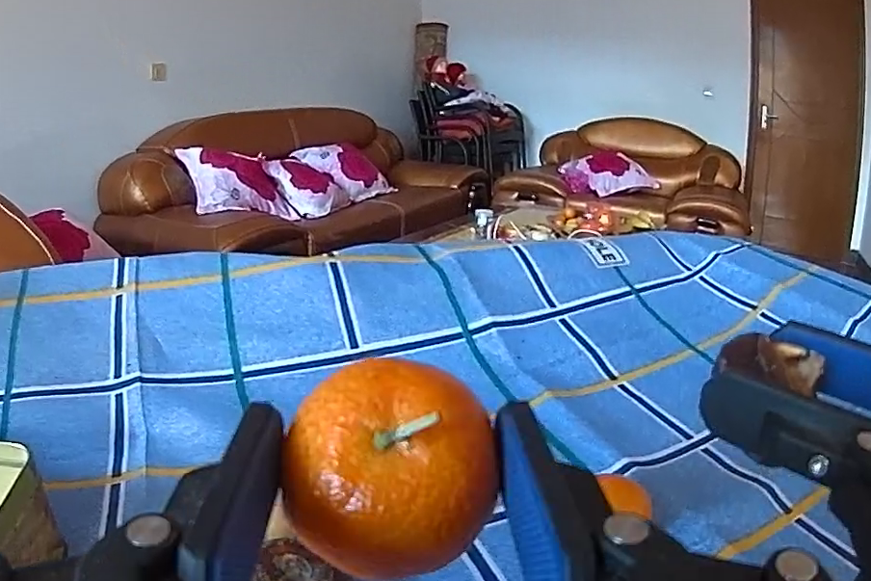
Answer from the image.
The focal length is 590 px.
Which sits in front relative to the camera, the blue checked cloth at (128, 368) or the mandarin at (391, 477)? The mandarin
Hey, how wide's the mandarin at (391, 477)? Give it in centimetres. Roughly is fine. Approximately 4cm
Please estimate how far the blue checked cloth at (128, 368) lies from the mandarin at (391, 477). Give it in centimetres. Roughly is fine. Approximately 29cm
